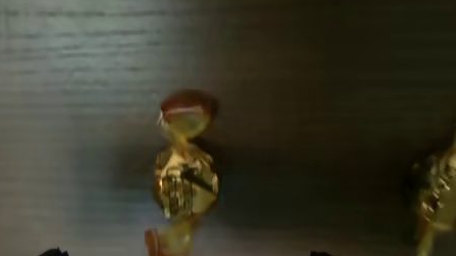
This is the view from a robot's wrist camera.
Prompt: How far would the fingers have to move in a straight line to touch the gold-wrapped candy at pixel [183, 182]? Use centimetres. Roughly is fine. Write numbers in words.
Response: two centimetres

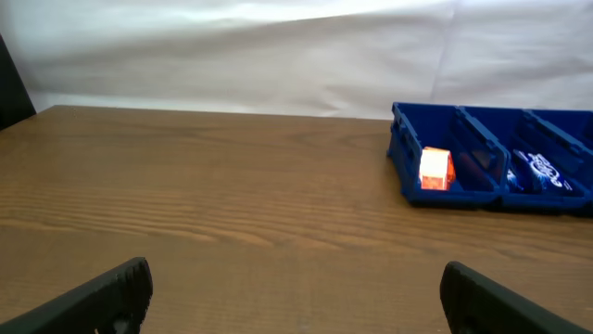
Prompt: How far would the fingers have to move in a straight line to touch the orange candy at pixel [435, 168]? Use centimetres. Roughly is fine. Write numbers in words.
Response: thirty-three centimetres

